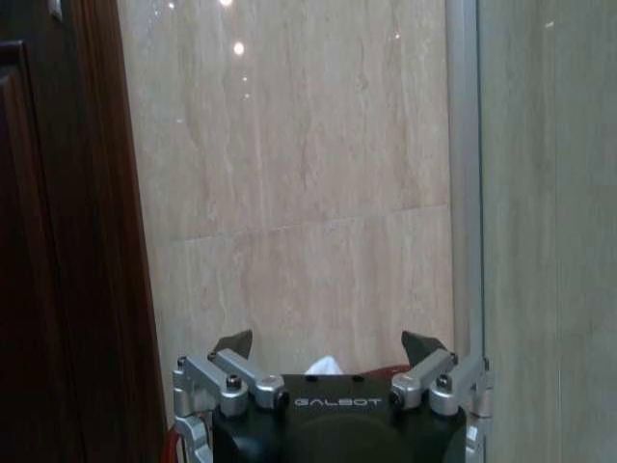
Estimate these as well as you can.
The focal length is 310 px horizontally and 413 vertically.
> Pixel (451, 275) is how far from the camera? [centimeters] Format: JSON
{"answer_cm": 52.0}
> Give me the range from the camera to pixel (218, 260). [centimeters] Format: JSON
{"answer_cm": 47.0}
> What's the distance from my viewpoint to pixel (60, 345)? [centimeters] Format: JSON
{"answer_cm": 55.4}
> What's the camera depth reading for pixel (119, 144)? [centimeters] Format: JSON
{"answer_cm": 42.6}
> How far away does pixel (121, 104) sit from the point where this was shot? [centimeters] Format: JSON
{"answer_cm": 42.2}
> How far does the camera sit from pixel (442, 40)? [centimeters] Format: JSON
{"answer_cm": 48.6}
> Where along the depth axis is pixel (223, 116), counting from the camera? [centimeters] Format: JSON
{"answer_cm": 45.4}
